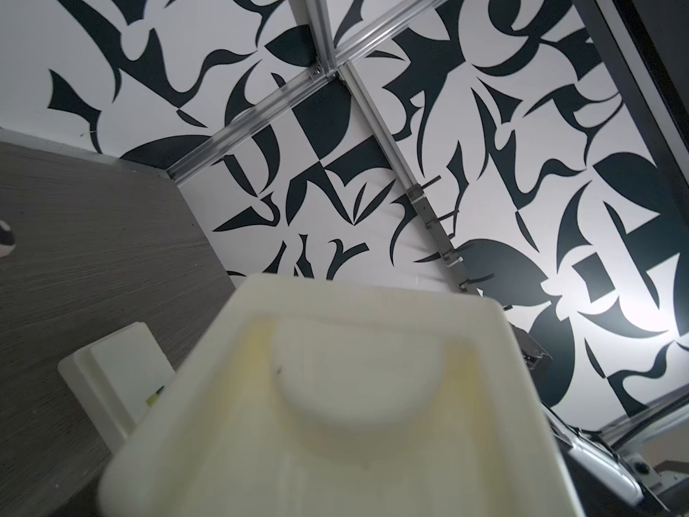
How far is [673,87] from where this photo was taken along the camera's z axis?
1.716 meters

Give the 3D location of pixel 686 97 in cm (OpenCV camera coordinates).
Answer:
(191.0, -84.8, 172.6)

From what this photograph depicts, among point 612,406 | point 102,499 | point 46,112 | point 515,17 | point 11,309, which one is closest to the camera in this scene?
point 102,499

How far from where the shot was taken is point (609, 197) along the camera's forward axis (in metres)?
0.708

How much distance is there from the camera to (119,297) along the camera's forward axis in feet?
1.280

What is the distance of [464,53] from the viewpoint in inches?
27.23

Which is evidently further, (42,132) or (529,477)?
(42,132)

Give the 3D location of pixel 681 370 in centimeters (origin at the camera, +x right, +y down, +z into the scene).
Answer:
(78.4, 24.5, 73.7)

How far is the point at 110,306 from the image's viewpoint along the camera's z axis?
369 mm

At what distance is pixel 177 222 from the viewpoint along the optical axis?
1.996ft

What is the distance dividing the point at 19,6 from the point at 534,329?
97.6 cm

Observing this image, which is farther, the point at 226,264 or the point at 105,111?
the point at 226,264

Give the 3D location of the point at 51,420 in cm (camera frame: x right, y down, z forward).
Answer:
(-25.2, 12.9, 25.9)

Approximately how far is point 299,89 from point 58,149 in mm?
471

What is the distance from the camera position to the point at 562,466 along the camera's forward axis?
0.215 feet

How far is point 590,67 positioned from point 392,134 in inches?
17.90

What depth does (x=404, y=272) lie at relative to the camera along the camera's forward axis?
74.9cm

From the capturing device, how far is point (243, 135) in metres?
0.720

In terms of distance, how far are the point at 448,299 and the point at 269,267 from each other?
0.707 meters

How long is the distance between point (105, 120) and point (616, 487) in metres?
0.797

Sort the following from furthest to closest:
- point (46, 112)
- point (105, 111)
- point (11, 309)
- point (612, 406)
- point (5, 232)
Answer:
point (612, 406) > point (105, 111) > point (46, 112) > point (11, 309) > point (5, 232)

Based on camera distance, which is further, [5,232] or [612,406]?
[612,406]

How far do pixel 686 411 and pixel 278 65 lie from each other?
3.757 ft
